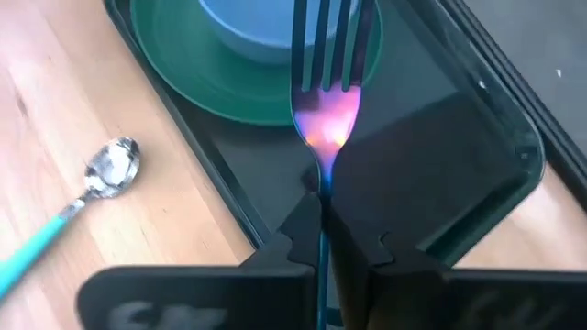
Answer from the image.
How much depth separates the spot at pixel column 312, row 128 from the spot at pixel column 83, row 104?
17.1 centimetres
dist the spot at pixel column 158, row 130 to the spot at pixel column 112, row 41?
10.7 centimetres
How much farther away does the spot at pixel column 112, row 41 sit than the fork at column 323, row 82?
19.1 centimetres
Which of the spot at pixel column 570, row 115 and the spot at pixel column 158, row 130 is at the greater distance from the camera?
The spot at pixel column 570, row 115
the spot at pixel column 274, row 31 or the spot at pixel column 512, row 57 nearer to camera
The spot at pixel column 274, row 31
